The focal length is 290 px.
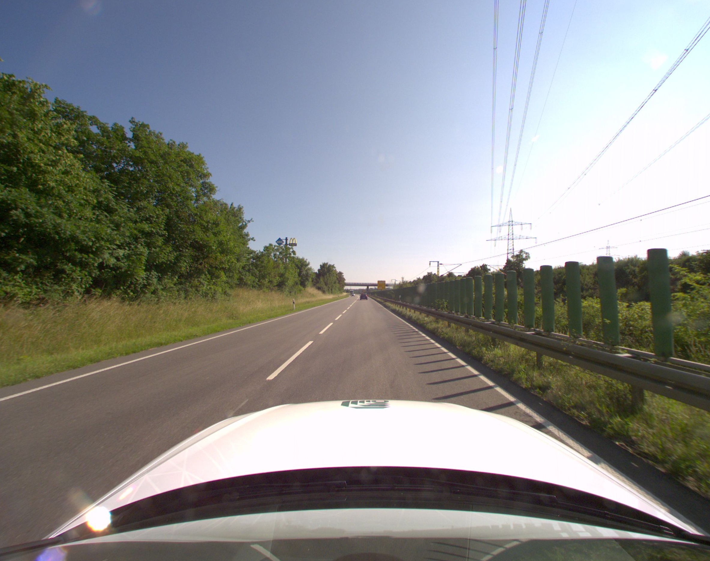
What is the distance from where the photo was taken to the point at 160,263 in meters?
14.9

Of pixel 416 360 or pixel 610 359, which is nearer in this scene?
pixel 610 359

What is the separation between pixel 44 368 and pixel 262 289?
2645cm

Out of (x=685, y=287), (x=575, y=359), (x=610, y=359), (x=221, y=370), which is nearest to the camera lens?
(x=610, y=359)

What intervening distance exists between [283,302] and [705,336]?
3240 centimetres

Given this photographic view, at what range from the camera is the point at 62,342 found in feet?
28.6

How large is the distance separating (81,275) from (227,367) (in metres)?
9.89

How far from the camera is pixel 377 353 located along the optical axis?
7.38m

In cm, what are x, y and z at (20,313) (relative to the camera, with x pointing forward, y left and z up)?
(932, 1045, -104)

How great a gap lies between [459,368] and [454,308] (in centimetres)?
502

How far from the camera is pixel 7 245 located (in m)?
9.85

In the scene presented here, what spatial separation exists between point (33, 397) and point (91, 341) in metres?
5.08

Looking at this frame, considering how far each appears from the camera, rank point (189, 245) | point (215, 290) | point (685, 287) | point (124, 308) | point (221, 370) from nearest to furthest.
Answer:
point (221, 370), point (124, 308), point (189, 245), point (215, 290), point (685, 287)

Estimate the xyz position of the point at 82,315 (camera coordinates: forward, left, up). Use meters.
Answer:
(10.04, 9.21, -1.19)

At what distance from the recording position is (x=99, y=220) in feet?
39.6

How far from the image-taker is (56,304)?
10506mm

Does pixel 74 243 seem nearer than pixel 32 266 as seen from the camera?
No

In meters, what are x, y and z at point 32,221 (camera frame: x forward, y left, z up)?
(8.96, 9.58, 1.74)

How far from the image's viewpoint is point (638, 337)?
6714mm

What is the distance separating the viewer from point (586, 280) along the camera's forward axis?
41785 mm

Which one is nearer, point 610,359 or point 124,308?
point 610,359

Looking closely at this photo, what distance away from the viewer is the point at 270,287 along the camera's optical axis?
1360 inches

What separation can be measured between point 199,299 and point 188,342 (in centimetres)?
906
